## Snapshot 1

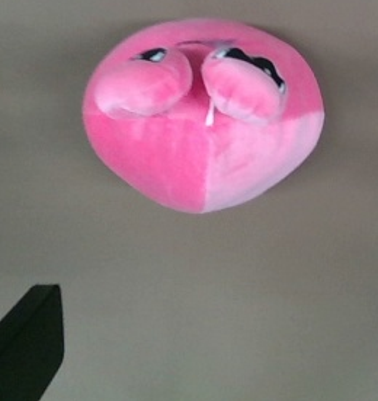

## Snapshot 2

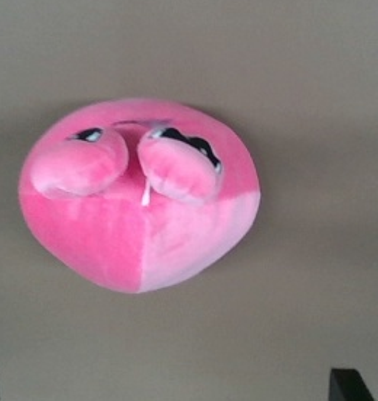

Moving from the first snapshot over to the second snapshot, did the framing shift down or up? Up.
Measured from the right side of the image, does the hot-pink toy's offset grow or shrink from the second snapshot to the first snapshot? Shrink.
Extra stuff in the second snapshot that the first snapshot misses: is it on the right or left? Right.
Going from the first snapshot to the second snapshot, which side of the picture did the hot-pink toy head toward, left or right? Left.
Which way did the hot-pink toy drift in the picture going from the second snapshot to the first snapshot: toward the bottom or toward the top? Toward the top.
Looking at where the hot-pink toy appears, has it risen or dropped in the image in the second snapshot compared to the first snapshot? Dropped.
